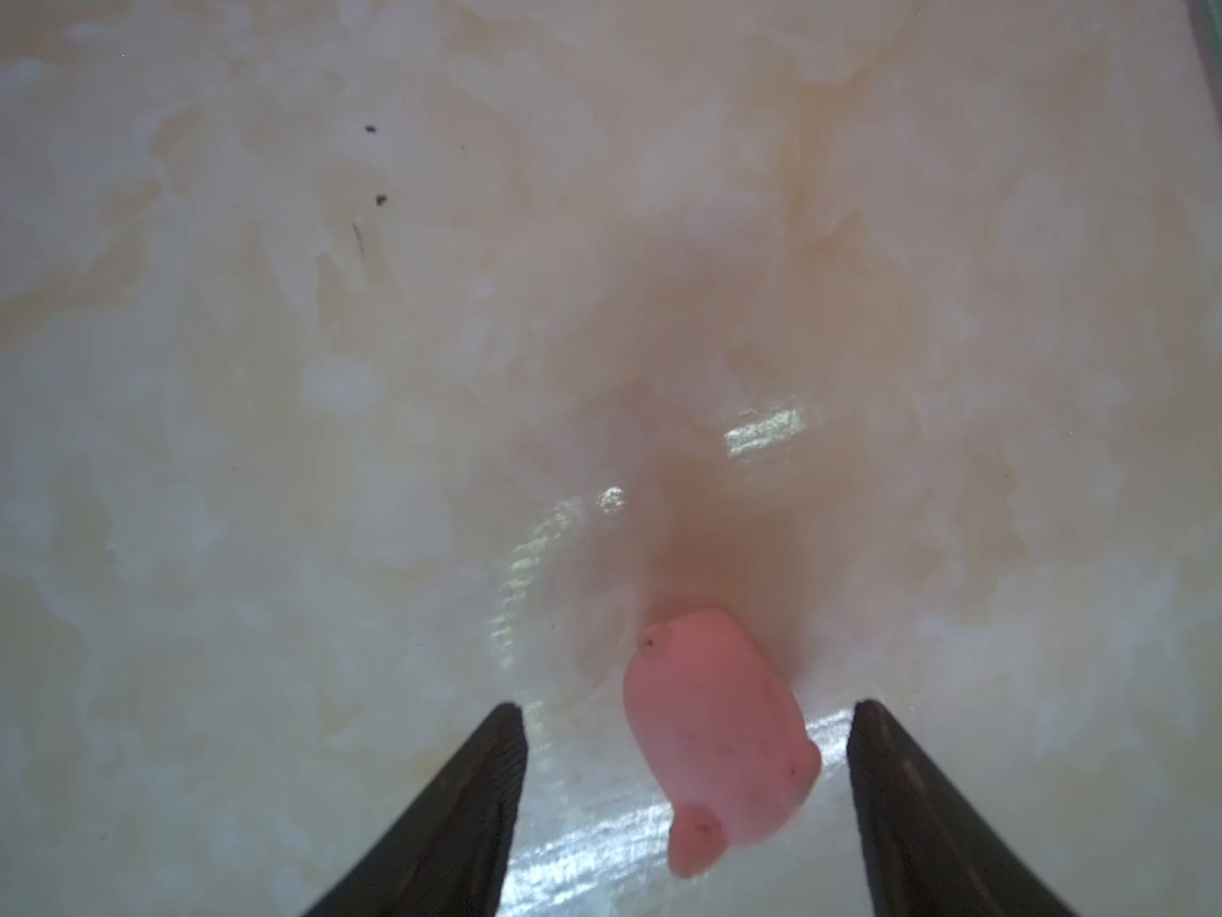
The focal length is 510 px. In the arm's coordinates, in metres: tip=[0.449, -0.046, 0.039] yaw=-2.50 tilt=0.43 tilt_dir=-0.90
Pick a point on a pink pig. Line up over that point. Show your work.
Pink pig: at (732, 756)
Going straight down, the gripper lands at: (680, 719)
Error right in the image ≈ 0.010 m
Error up in the image ≈ -0.006 m
Image right, in the arm's axes = (cos(yaw), sin(yaw)) = (cos(-2.50), sin(-2.50)) = (-0.801, -0.598)
Image up, in the arm's axes = (-sin(yaw), cos(yaw)) = (0.598, -0.801)
Move = error right × image right + error up × image up = 0.010 × (-0.801, -0.598) + (-0.006) × (0.598, -0.801) = (-0.012, -0.001) m
Goal = tip + move = (0.449, -0.046) + (-0.012, -0.001) = (0.437, -0.047) m
Length of the move = √((-0.012)² + (-0.001)²) = 0.012 m
Already lined up (within 0.02 m)? 0.012 < 0.02, so yes
